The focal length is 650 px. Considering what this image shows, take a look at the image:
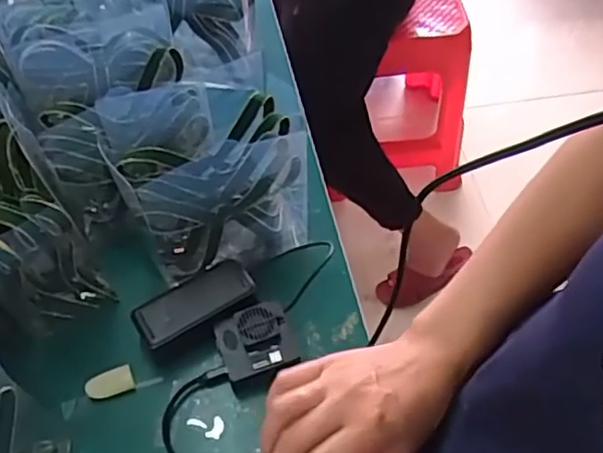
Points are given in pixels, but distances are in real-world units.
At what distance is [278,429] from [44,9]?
0.639 meters

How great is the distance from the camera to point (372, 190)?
1.456 metres

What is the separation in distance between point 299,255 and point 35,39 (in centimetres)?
39.5

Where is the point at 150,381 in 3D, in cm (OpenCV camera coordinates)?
(-16.1, 16.5, 69.0)

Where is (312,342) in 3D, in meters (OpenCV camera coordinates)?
(0.012, 0.129, 0.714)

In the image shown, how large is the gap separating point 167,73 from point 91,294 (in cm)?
27.0

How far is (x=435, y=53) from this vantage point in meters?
1.456

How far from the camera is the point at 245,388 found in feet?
2.278

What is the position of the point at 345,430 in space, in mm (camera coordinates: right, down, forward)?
(27, 126, 401)

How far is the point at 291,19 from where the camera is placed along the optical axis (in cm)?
127.6

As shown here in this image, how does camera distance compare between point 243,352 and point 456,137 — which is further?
point 456,137

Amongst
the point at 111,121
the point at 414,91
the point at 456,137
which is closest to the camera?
the point at 111,121

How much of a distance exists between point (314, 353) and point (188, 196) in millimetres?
218

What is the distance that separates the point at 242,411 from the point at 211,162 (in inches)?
10.32

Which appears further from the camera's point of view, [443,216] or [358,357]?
[443,216]

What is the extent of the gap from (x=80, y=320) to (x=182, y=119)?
0.845 feet

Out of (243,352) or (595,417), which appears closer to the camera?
(595,417)

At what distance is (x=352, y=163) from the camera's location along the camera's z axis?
1437 mm

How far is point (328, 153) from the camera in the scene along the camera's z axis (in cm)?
142.2

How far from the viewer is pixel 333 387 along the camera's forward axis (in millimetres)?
421

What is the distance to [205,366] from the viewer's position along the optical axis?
0.710 meters

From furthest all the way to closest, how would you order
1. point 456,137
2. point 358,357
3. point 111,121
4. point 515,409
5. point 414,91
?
1. point 414,91
2. point 456,137
3. point 111,121
4. point 358,357
5. point 515,409

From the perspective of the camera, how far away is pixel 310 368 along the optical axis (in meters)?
0.444
